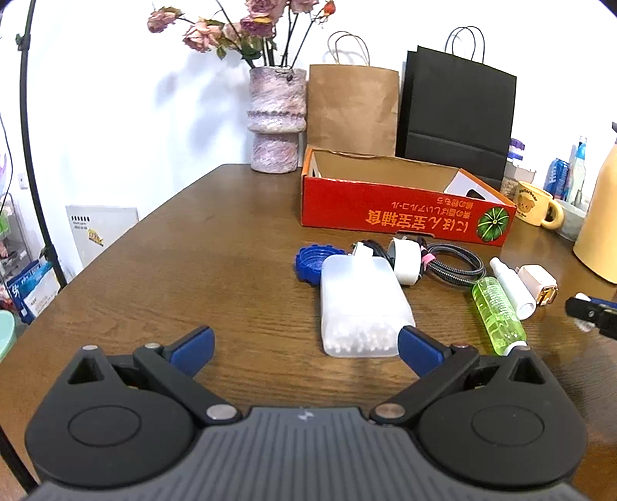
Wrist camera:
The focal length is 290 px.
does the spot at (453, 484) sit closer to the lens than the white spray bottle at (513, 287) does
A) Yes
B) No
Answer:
A)
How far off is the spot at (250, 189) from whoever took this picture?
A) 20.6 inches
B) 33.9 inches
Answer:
A)
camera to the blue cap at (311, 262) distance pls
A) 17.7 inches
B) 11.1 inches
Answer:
B)
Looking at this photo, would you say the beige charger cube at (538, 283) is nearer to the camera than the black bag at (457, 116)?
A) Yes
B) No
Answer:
A)
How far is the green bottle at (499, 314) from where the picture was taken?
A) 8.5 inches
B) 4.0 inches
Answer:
A)
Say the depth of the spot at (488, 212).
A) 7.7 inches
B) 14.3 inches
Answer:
B)
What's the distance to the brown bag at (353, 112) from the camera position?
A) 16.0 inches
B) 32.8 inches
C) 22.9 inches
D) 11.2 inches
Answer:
C)
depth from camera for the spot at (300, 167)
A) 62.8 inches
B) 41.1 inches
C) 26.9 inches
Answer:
C)
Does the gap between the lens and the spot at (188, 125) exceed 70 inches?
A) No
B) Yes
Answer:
A)
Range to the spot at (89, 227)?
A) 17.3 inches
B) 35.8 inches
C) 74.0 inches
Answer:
B)
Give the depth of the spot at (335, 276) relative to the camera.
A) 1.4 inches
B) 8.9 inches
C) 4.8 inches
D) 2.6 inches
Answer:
B)
